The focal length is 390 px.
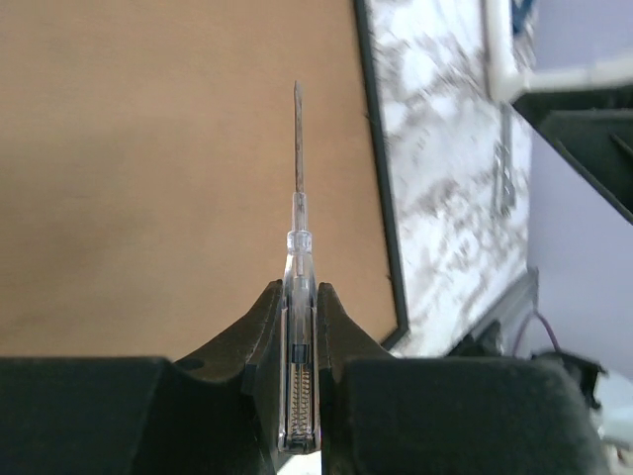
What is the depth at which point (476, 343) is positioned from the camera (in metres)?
0.56

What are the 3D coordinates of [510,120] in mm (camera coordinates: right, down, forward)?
(282, -180, 568)

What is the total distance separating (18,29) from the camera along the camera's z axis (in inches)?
5.62

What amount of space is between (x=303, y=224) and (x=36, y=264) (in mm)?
109

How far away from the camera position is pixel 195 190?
0.665 ft

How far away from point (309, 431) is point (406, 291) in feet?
1.02

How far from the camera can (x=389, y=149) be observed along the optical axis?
34.9 cm

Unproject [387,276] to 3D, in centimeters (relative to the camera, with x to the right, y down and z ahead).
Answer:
(6.1, 3.1, 35.1)

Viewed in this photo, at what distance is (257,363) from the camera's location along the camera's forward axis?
2.99 inches

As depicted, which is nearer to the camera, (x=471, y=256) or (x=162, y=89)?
(x=162, y=89)

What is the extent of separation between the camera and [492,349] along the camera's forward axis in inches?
23.37

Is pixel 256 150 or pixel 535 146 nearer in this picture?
pixel 256 150

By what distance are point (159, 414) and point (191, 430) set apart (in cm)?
1.1

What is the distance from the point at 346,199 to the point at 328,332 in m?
0.21

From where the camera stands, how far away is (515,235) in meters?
0.66

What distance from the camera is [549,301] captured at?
0.75 m

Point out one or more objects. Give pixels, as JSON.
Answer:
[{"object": "clear-handled screwdriver", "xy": [299, 246]}]
